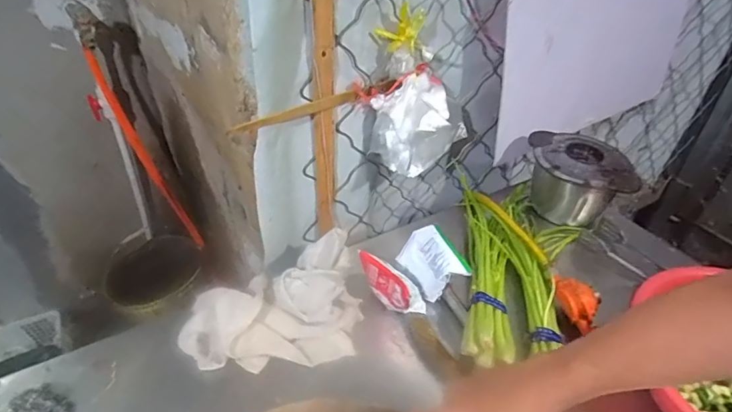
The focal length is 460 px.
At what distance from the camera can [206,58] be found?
83.8 centimetres

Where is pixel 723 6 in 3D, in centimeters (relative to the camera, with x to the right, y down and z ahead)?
(89.2, -49.8, 115.4)

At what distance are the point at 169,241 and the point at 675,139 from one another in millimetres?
1643

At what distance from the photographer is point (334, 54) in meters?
0.82

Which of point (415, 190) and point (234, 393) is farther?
point (415, 190)

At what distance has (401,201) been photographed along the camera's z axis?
3.844 ft

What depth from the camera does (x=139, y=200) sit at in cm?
140.8

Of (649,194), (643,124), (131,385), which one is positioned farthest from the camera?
(649,194)

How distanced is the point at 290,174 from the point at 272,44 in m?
0.26

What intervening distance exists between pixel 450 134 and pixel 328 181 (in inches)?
10.83

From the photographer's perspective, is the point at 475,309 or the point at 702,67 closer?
the point at 475,309

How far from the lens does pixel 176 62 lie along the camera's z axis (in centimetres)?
100.2

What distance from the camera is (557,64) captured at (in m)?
1.13

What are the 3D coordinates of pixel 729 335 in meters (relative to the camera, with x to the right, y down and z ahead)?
(0.266, 0.095, 0.336)

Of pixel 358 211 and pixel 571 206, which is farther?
pixel 358 211

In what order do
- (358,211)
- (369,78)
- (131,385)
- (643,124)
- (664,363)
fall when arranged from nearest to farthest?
(664,363) < (131,385) < (369,78) < (358,211) < (643,124)

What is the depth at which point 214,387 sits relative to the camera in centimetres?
68.5

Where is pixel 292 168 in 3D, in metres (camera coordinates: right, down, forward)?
(-0.143, -0.073, 0.893)

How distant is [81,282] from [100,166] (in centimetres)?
43.8

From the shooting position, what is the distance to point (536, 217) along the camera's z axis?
98.9 centimetres

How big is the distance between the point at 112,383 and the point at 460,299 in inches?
21.95

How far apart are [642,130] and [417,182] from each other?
754 mm

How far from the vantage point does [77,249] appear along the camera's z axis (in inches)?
61.09
